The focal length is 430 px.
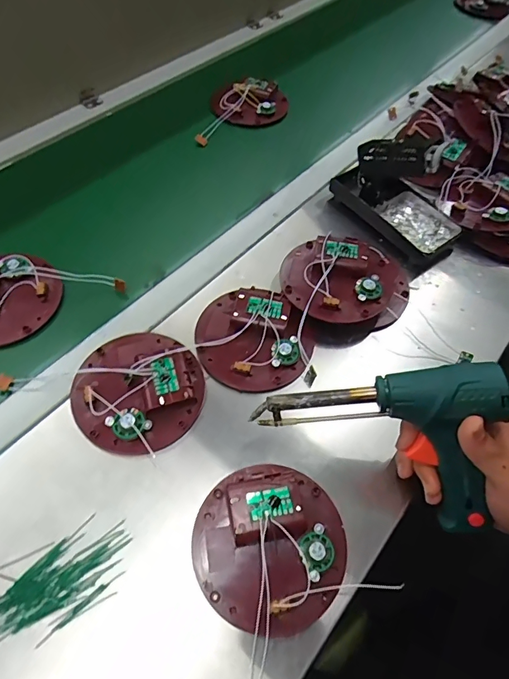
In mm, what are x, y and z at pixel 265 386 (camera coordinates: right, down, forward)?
(11, 47, 424)

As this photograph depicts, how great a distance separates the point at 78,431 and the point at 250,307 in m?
0.204

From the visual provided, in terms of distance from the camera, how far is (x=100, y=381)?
0.412 m

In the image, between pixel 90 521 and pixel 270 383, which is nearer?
pixel 90 521

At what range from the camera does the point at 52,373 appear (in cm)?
42.1

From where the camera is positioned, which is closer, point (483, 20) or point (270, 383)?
point (270, 383)

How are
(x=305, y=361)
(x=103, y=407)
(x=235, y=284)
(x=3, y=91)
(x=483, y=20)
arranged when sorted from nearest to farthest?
(x=103, y=407)
(x=305, y=361)
(x=235, y=284)
(x=483, y=20)
(x=3, y=91)

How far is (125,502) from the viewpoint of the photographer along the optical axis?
36.4 centimetres

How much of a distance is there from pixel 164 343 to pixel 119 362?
0.161ft

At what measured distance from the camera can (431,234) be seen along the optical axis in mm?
536

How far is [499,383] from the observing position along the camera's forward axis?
0.959ft

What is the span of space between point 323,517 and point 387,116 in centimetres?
61.8

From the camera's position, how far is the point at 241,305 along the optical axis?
0.454 meters

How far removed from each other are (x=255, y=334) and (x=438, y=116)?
462mm

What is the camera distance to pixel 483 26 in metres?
0.920

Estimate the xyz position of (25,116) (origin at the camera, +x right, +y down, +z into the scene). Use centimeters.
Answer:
(-59.8, -58.2, 112.1)

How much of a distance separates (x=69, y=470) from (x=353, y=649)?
1.284 feet

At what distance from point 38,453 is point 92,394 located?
0.226 feet

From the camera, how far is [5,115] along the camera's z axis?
3.672 feet

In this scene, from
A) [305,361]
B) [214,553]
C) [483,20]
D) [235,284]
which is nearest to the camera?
[214,553]

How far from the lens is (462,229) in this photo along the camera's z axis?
21.01 inches

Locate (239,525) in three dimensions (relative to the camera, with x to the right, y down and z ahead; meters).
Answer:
(-0.012, 0.147, 0.341)

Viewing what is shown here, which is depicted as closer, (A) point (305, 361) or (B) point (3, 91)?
(A) point (305, 361)
